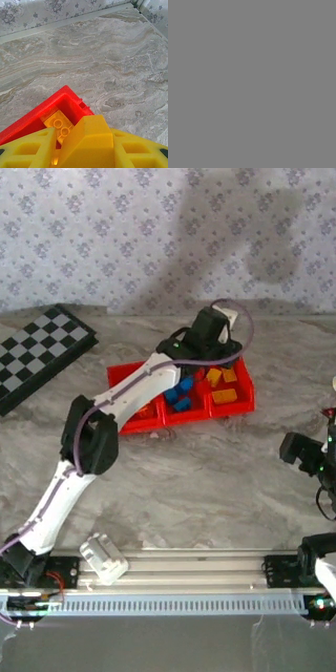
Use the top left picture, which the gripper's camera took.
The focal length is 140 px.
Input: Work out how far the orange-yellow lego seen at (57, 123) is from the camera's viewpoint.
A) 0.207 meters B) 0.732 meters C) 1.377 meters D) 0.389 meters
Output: A) 0.207 meters
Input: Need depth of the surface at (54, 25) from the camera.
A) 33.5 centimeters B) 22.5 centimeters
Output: A) 33.5 centimeters
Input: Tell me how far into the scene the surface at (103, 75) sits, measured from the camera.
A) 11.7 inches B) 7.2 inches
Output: A) 11.7 inches
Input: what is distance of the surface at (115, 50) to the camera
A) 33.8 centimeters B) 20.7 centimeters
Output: A) 33.8 centimeters
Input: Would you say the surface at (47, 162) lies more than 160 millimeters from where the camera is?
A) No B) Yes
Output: A) No
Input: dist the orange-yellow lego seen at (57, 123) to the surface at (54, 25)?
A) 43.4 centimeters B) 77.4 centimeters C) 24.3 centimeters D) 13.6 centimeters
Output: C) 24.3 centimeters
